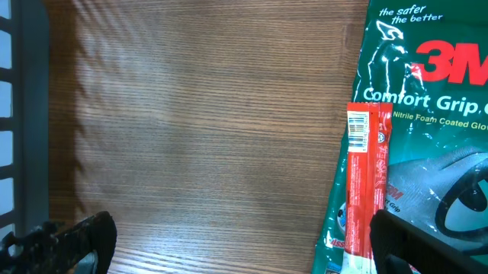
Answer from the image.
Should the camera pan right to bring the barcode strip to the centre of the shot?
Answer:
yes
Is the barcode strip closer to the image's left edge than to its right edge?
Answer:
no
